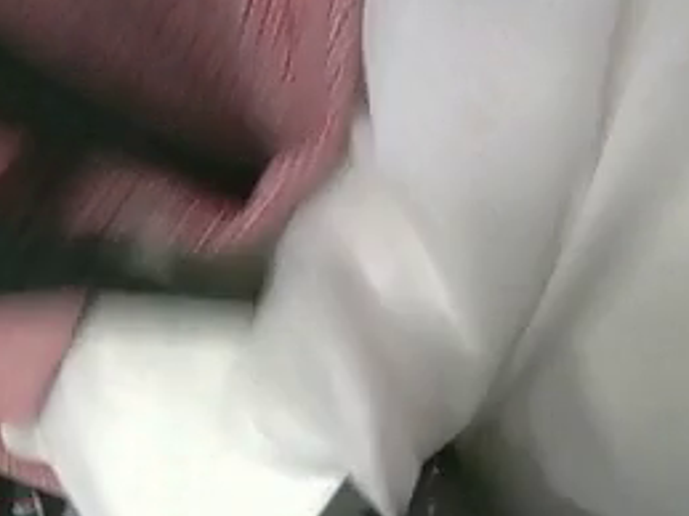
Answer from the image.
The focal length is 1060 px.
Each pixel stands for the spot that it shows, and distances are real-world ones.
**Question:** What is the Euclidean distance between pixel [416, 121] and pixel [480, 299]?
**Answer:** The distance is about 23 millimeters.

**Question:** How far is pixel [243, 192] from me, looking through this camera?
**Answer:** Roughly 132 millimeters from the viewpoint.

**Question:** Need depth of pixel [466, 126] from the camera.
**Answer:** Looks like 122 millimeters.

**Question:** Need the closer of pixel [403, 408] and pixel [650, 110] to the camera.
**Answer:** Looks like pixel [650, 110].

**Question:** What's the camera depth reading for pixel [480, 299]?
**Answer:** Close to 126 millimeters.

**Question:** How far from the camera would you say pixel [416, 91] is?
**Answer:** About 127 millimeters.

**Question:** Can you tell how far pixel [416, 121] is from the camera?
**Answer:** It's about 127 millimeters away.

